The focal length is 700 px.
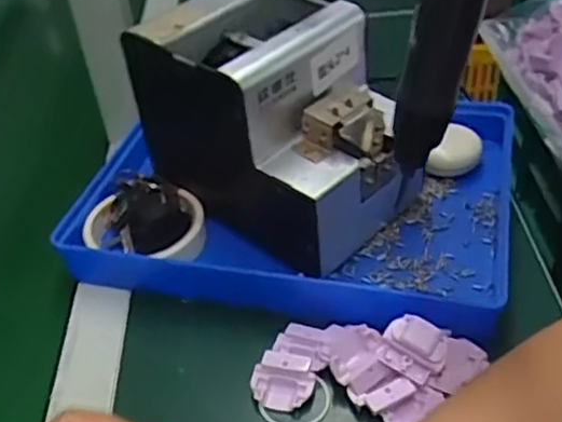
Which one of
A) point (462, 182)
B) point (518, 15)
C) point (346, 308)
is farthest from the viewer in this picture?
point (518, 15)

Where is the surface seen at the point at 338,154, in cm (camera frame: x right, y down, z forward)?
(3.8, -3.7, 46.5)

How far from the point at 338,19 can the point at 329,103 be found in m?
0.06

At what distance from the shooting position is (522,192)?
860mm

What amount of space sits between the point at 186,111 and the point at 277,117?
7.3 cm

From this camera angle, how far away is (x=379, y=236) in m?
0.52

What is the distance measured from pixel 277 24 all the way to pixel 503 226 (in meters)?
0.23

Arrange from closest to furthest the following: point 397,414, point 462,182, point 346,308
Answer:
1. point 397,414
2. point 346,308
3. point 462,182

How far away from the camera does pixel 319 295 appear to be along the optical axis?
1.485 ft

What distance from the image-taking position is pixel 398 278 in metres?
0.48

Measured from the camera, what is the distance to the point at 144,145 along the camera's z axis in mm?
564

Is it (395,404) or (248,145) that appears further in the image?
(248,145)

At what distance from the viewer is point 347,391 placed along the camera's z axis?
418 mm

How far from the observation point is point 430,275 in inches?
19.06

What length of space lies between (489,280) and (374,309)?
8.7 cm

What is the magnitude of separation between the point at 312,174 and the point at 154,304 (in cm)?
14.9

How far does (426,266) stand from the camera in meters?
0.49

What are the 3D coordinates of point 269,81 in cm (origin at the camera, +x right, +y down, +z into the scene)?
(-0.8, -8.2, 44.2)

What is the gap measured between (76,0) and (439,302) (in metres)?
0.38

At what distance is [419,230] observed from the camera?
52.1cm

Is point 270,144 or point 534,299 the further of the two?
point 534,299

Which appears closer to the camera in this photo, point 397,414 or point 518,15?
point 397,414

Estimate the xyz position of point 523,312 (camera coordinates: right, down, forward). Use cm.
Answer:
(19.7, 8.2, 56.3)
